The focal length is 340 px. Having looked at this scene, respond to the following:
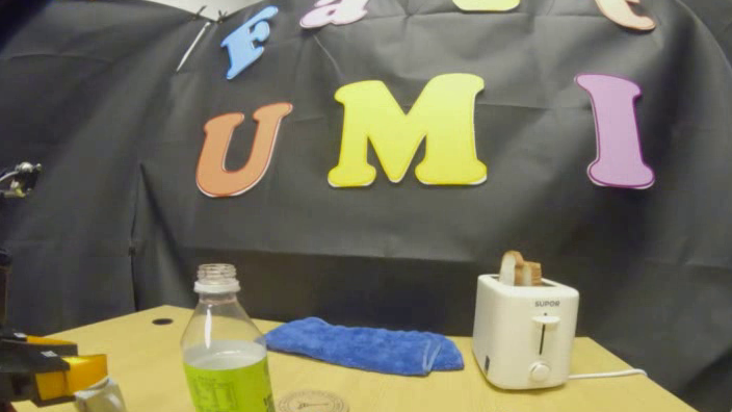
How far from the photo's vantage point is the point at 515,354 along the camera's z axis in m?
0.321

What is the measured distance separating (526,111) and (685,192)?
350 mm

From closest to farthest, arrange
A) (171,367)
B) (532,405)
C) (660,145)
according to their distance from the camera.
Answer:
(532,405), (171,367), (660,145)

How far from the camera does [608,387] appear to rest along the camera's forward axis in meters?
0.280

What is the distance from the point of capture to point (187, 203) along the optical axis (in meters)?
0.855

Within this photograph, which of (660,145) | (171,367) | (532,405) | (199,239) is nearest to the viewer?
(532,405)

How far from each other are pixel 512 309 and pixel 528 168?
317 mm

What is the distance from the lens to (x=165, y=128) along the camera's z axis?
1.002m

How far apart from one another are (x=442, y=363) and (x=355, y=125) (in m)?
0.556

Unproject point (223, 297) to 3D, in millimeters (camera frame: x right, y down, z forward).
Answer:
(-87, 56, 179)

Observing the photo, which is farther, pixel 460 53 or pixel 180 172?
pixel 180 172

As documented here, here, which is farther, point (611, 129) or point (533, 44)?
point (533, 44)

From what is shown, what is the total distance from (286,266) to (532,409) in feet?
1.830

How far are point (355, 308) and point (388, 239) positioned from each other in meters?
0.167

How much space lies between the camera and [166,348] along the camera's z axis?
46.2 cm

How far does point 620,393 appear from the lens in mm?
257

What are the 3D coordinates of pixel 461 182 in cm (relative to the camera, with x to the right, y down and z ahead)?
(17.0, -5.2, 58.8)

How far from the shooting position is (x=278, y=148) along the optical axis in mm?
777

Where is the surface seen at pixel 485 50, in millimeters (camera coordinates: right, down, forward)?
(242, -412, 644)

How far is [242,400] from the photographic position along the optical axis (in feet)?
0.489

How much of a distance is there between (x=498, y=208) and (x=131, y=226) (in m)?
1.107

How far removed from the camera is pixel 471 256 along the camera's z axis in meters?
0.551

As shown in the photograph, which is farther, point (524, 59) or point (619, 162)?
point (524, 59)
